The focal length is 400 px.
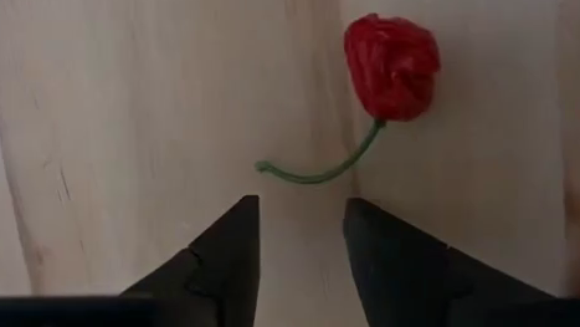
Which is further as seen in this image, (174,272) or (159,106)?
(159,106)

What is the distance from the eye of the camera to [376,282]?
86 millimetres

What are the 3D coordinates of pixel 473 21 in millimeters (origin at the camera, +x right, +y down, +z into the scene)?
(46, -35, 101)

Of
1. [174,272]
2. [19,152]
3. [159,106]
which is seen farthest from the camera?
[19,152]

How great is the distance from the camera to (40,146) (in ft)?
0.485

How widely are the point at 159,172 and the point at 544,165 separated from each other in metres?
0.113

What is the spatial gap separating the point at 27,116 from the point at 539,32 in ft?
0.553

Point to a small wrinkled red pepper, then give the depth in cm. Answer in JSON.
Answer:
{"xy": [393, 64], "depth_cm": 9.5}

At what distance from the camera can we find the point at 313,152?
0.117m

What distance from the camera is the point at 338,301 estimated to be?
124 millimetres

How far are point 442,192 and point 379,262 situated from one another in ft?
0.120

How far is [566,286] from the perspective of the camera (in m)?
0.105

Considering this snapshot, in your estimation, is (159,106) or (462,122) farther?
(159,106)

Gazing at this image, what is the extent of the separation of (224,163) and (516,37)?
8.7 centimetres

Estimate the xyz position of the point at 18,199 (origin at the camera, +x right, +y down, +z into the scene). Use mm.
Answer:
(-109, 15, 155)

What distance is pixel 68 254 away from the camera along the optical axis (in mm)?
152

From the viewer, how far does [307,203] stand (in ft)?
0.397

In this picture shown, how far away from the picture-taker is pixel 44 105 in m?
0.144
